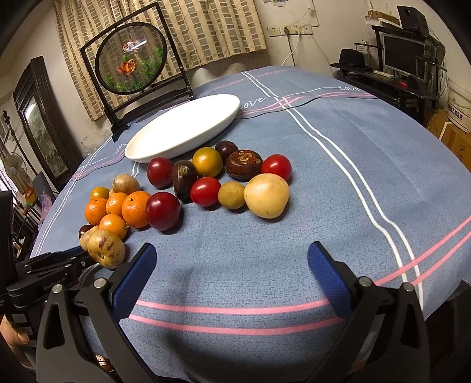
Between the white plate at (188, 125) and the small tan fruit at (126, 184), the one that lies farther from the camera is the white plate.
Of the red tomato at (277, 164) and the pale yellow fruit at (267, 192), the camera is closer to the pale yellow fruit.
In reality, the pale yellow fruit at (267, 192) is 3.6 cm wide.
